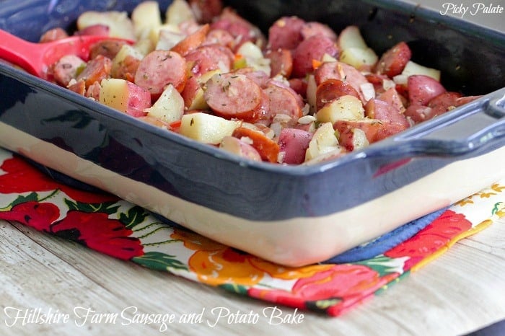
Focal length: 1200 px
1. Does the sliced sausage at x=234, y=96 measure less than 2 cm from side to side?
No
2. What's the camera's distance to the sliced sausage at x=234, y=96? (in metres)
0.720
